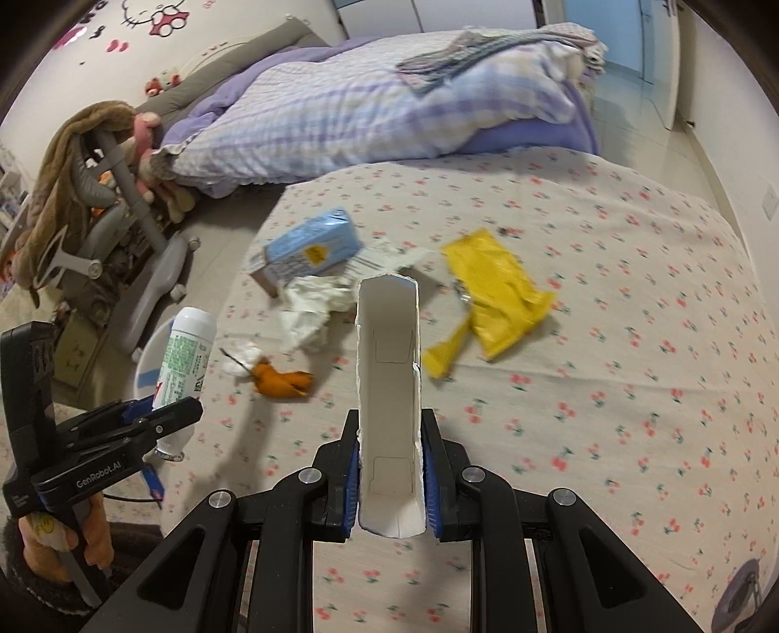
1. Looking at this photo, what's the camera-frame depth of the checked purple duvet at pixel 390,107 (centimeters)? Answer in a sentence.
The distance from the camera to the checked purple duvet at pixel 390,107 is 34.4 cm.
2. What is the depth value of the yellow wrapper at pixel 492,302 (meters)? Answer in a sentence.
The distance from the camera to the yellow wrapper at pixel 492,302 is 0.228 m.
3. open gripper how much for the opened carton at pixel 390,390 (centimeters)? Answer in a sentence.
The span of the opened carton at pixel 390,390 from edge to edge is 2.0 cm.
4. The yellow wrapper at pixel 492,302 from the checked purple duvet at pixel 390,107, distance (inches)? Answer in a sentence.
The yellow wrapper at pixel 492,302 and the checked purple duvet at pixel 390,107 sit about 13.6 in from each other.
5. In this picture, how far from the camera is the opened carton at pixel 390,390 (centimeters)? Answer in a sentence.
The opened carton at pixel 390,390 is at a depth of 9.6 cm.
